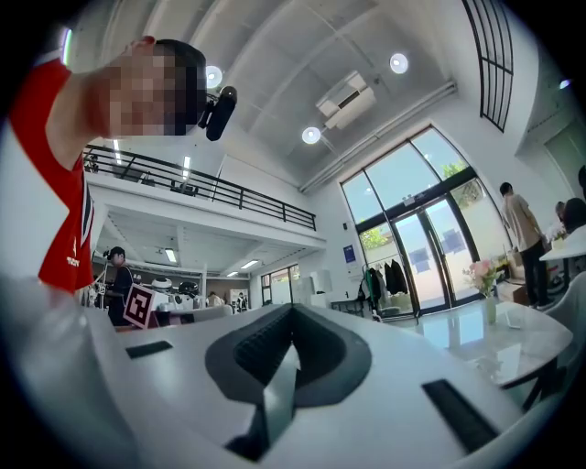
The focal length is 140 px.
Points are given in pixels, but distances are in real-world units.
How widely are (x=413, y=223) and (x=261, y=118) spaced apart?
5320 millimetres

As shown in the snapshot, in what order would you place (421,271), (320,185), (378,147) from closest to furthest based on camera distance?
1. (421,271)
2. (378,147)
3. (320,185)

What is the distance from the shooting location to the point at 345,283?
3.521 meters

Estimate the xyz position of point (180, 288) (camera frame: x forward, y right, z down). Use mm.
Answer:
(1719, -1808, 848)

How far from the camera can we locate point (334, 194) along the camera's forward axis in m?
4.416

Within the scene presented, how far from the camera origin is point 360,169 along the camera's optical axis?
4107mm

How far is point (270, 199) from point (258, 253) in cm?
191.5

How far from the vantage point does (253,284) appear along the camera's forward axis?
720.6 cm

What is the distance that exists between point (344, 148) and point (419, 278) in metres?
4.475

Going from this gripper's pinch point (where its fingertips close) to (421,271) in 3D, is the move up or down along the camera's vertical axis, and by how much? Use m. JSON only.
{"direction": "down", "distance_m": 0.804}

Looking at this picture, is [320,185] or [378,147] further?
[320,185]

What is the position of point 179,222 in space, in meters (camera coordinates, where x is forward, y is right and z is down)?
(2.045, -2.101, -0.219)

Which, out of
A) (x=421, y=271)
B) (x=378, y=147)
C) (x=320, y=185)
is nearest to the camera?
(x=421, y=271)

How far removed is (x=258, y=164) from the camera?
427.8cm

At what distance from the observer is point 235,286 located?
6.754m

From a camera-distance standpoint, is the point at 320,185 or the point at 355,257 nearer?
the point at 355,257

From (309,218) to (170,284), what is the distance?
4120 mm

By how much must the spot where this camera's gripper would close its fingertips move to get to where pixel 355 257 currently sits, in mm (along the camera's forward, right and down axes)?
(3355, 1601, 574)

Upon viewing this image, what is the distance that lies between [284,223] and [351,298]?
265.5 centimetres

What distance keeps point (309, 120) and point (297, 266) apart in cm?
523.1

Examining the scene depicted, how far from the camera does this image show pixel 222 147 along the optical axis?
373.5cm

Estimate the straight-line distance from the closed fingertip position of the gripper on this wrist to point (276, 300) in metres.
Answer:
6.406

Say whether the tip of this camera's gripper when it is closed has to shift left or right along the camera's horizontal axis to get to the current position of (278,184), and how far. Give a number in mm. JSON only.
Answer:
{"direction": "left", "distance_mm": 580}

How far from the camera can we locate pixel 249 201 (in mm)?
3608

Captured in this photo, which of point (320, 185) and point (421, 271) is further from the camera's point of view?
point (320, 185)

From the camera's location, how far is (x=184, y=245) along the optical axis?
10.676ft

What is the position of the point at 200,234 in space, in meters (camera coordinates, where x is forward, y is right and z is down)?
(2.917, -2.289, -0.006)
